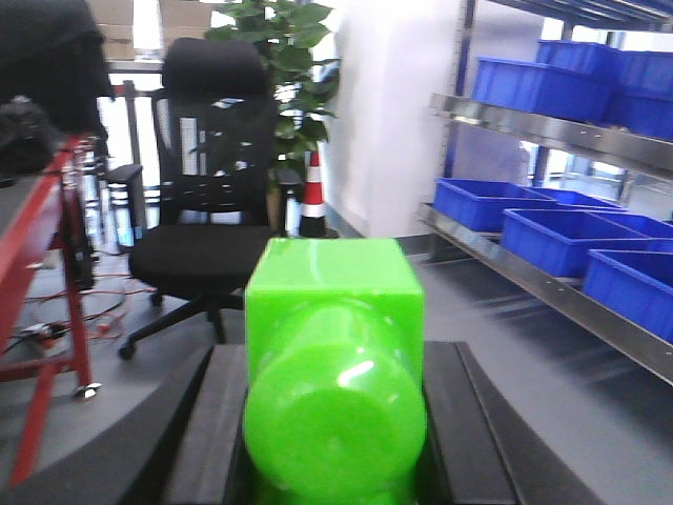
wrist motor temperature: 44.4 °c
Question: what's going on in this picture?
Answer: a gripper is holding a bright green object in a workshop-like room with an office chair, a plant and shelves of blue bins.

Question: How far is the spot at [16, 128] from where the picture was taken (cm)?
Answer: 127 cm

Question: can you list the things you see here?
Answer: there's a bright green object, dark gripper fingers, a black office chair, a leafy plant, a traffic cone, a red metal frame and metal shelves with blue bins.

Question: how much further is the spot at [544, 213] than the spot at [389, 443] from the cam
Give it in cm.
Answer: 204 cm

Question: Which one is deeper in the image, the spot at [79, 106] or the spot at [185, 388]?
Answer: the spot at [79, 106]

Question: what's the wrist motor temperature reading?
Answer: it's reading 44.4 °c.

